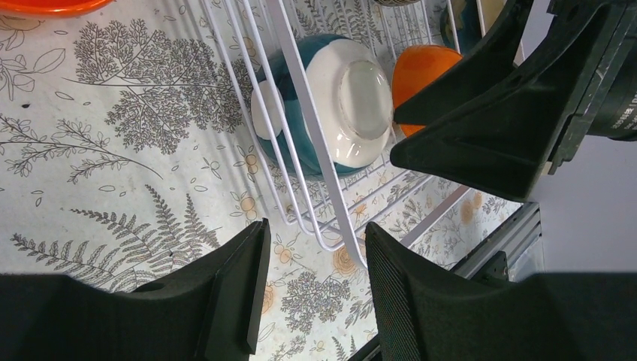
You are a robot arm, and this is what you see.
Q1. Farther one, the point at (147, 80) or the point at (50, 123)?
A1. point at (147, 80)

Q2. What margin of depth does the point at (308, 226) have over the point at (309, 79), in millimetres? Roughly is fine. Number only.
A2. 103

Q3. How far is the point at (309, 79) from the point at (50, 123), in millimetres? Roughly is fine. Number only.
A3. 155

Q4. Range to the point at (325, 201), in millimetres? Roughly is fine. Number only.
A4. 320

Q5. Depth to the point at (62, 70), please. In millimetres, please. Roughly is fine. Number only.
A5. 190

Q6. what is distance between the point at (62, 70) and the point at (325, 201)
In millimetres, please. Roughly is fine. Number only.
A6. 222

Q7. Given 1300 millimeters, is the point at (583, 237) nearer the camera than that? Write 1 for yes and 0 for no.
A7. 1

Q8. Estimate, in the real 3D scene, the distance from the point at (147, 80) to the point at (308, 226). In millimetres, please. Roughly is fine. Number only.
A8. 177

